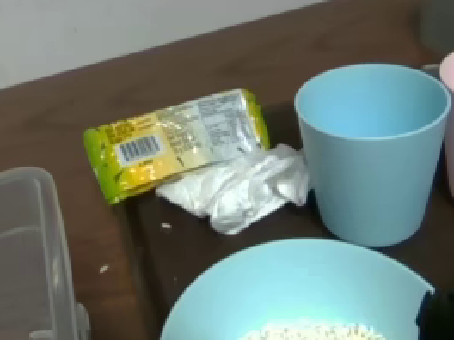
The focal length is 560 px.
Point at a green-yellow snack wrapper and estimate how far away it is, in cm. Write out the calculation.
Pixel: (147, 148)
Endpoints: (93, 168), (261, 120)
Apparent size = √((261 − 93)² + (168 − 120)²) = 175 px
Physical size ≈ 12.6 cm
Depth = focal length × physical size ÷ apparent size = 560 × 12.6 ÷ 175 = 40.3 cm
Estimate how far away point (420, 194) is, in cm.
29.2
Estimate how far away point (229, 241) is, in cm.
33.9
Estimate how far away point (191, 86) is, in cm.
52.7
